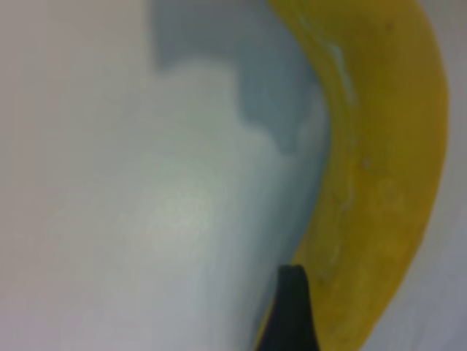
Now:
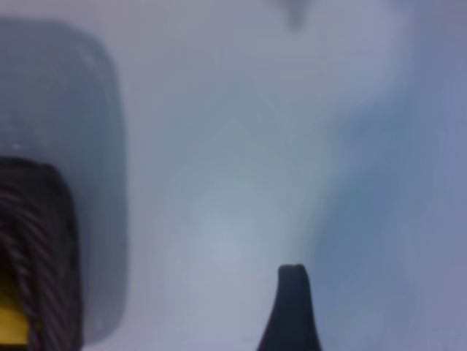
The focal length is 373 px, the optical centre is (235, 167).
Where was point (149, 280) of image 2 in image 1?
out of view
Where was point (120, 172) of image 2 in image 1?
out of view
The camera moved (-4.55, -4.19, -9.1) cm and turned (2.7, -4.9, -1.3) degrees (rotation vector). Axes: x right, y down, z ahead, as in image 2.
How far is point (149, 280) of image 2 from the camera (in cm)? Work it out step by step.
Match in image 1: out of view, so can't triangulate
Depth: about 24.8 cm
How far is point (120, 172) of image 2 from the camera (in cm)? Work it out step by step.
Match in image 1: out of view, so can't triangulate
Depth: about 23.4 cm
